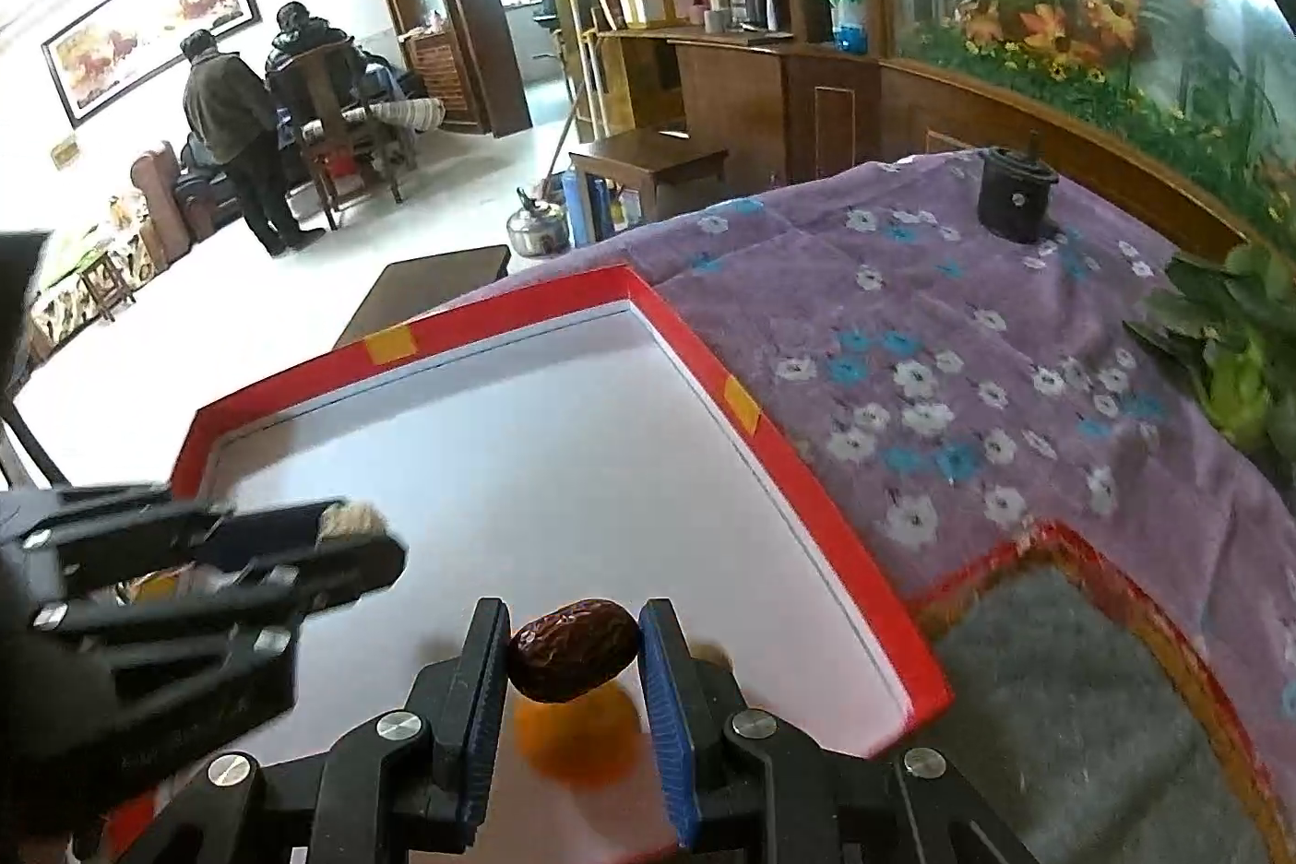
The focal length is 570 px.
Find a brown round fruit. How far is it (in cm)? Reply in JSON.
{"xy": [576, 648], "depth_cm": 11.3}
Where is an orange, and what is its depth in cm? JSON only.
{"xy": [581, 744], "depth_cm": 13.0}
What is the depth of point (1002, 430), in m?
0.21
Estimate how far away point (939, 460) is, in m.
0.20
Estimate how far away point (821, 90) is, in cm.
105.2
